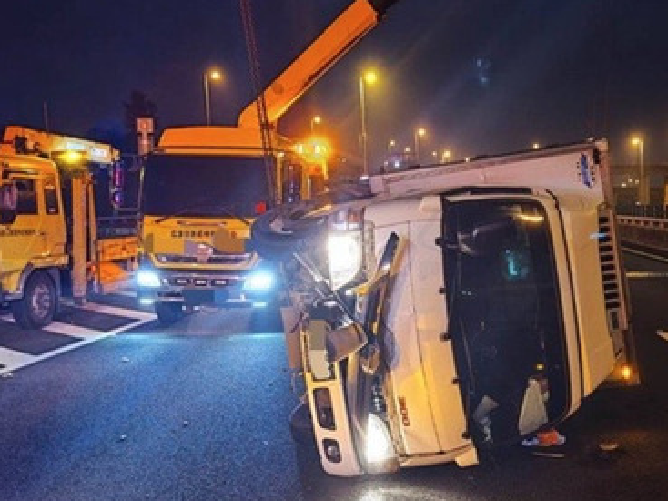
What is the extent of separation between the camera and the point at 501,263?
18.2 ft

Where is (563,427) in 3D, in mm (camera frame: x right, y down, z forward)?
(1864, 1440, 6348)

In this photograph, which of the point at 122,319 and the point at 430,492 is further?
the point at 122,319

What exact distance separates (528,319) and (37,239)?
30.6 feet

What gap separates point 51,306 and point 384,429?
9.54m

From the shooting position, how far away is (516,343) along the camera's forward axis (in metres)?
5.49

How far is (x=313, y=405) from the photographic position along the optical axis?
5.15 metres

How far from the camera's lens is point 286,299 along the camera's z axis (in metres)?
7.50

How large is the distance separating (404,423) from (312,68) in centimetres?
1114

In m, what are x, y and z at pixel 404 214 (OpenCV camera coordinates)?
(0.44, -0.23, 4.93)

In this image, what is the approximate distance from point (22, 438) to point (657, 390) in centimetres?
563

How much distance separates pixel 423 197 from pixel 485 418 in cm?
154

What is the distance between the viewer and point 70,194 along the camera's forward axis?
14.2 metres

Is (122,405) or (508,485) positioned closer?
(508,485)

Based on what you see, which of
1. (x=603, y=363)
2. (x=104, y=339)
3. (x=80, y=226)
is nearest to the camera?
(x=603, y=363)

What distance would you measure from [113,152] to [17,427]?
32.7 feet

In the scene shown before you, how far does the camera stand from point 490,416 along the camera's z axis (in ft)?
17.4

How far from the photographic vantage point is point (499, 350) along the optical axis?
547 cm

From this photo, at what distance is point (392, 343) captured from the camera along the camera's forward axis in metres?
4.87

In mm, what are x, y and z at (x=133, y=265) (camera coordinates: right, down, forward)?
(-4351, 310, 18175)

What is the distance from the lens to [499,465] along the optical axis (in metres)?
5.54

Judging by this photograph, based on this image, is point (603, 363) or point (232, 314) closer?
point (603, 363)

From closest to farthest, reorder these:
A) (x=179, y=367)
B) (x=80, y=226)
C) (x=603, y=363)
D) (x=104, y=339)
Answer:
(x=603, y=363) → (x=179, y=367) → (x=104, y=339) → (x=80, y=226)
